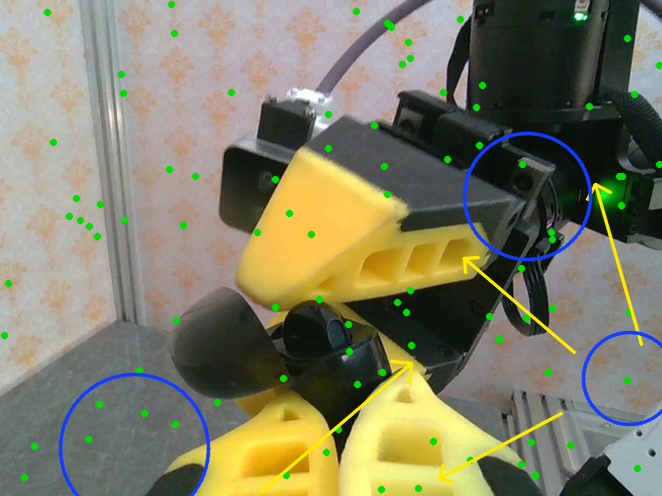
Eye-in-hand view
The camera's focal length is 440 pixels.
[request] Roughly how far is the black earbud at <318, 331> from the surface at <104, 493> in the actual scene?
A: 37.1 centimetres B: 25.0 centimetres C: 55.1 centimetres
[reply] C
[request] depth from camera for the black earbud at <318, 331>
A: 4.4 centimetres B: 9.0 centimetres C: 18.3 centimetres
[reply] B
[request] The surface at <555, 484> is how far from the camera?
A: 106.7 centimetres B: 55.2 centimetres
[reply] B
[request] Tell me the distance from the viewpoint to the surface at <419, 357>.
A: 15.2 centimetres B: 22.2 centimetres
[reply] A
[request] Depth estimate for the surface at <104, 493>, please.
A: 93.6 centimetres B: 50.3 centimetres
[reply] B
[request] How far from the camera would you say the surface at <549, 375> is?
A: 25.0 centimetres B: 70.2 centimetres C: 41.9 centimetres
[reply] B
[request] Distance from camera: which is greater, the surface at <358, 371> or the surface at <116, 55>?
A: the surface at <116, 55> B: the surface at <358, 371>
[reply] A
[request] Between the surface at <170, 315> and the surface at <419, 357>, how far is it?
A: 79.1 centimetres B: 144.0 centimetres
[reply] A
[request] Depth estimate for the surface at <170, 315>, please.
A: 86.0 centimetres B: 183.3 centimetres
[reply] A
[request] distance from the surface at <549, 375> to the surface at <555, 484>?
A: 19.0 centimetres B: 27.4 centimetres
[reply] A
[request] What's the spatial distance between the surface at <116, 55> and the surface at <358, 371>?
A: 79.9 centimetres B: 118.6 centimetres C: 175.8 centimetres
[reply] A
